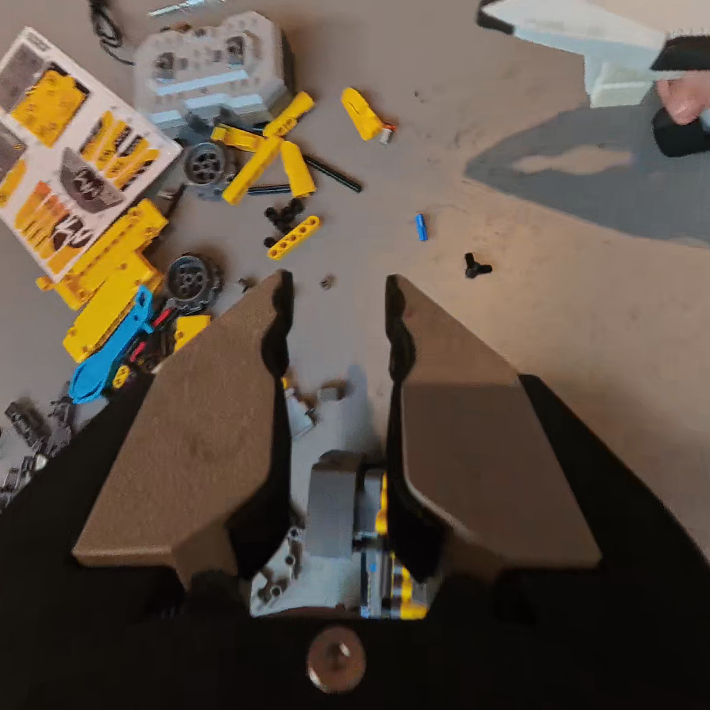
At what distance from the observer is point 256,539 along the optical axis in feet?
0.24

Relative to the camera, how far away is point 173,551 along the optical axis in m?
0.07

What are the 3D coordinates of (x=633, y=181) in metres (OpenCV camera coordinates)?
(0.159, -0.101, 0.274)

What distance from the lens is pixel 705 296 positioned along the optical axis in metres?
0.27

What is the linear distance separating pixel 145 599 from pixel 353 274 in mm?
259

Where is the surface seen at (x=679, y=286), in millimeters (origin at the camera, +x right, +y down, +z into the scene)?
(178, -39, 268)

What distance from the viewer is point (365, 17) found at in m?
0.31

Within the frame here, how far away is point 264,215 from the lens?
0.32 metres

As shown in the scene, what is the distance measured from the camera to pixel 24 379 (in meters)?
0.35

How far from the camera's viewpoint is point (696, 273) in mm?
267

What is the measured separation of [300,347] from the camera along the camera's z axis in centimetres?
31.0

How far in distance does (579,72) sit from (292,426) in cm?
27.6

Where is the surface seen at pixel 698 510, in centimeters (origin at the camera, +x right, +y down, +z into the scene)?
(17.9, 7.9, 26.4)

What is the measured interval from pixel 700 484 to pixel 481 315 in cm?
14.2

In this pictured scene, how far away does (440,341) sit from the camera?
103mm
